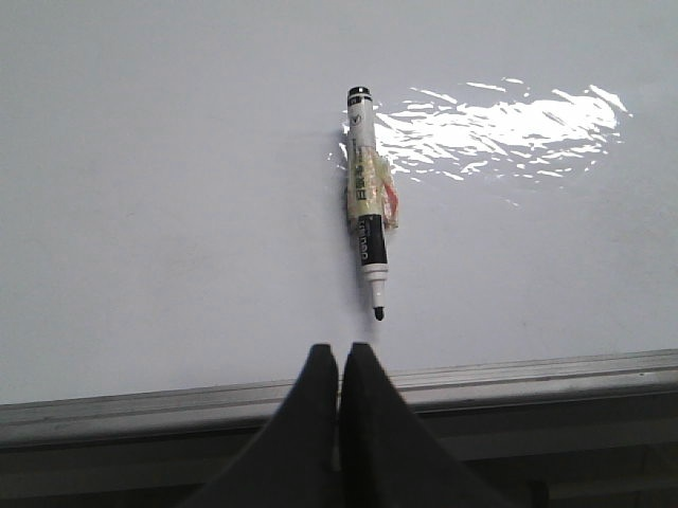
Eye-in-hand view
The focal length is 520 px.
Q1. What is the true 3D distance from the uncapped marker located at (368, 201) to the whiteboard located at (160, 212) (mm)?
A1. 123 millimeters

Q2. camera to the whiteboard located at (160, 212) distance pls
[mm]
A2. 308 millimeters

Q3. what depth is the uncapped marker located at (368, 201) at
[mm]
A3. 286 millimeters

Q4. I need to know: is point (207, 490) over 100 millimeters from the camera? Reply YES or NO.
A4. NO

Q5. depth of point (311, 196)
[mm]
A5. 314 millimeters

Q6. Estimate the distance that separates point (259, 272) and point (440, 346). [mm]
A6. 110 millimeters

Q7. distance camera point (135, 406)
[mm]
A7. 273 millimeters

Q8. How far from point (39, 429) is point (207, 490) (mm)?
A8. 255 millimeters

